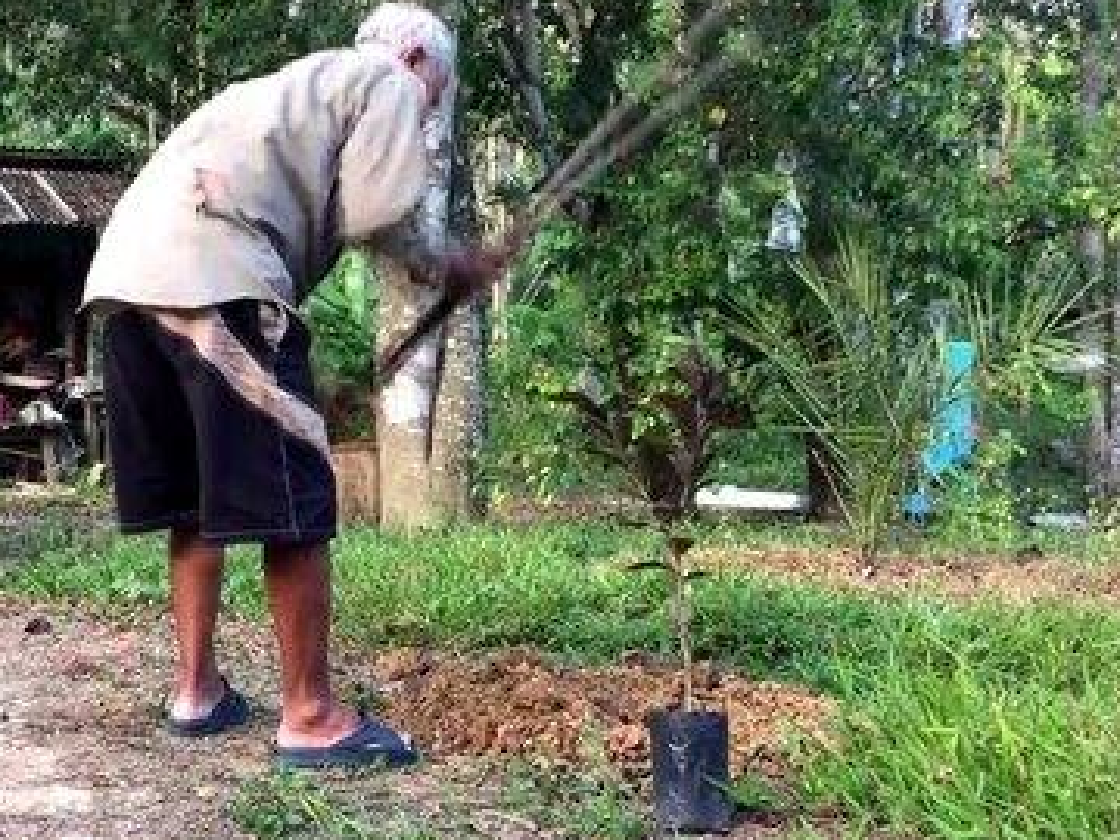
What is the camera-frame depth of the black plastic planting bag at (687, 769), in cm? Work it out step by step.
Opposite edges: (680, 706), (687, 833)
Real size parallel to the image plane ≈ 24.1 cm
Size in pixels = sqrt((687 - 680)^2 + (833 - 706)^2) = 127 px
Focal length ≈ 1870 px
Distance from the camera = focal length * real size / size in pixels = 1870 * 24.1 / 127 = 354.9 cm
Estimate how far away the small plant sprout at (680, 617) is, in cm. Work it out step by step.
Opposite edges: (667, 520), (688, 713)
Real size parallel to the image plane ≈ 40.8 cm
Size in pixels = sqrt((688 - 667)^2 + (713 - 520)^2) = 194 px
Distance from the camera = focal length * real size / size in pixels = 1870 * 40.8 / 194 = 393.3 cm
